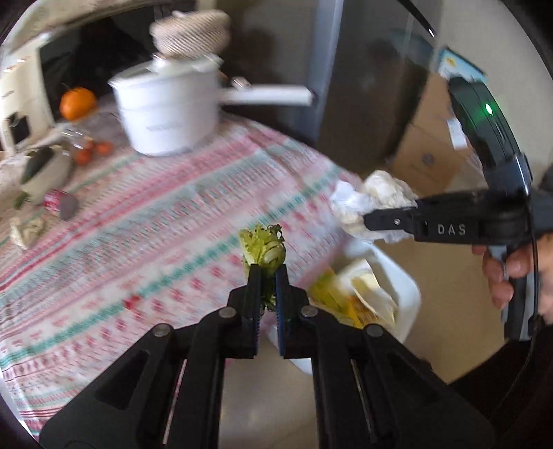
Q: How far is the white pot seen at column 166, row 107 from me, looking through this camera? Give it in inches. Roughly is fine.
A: Approximately 12 in
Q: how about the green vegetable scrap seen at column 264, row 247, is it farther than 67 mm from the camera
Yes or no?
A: Yes
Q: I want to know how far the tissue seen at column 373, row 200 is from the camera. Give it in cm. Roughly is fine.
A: Approximately 17 cm
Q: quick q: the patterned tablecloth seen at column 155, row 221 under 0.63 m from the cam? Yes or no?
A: Yes
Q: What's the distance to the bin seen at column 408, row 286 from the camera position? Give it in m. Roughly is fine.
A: Approximately 0.30 m
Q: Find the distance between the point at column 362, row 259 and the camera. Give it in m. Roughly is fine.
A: Approximately 0.37 m
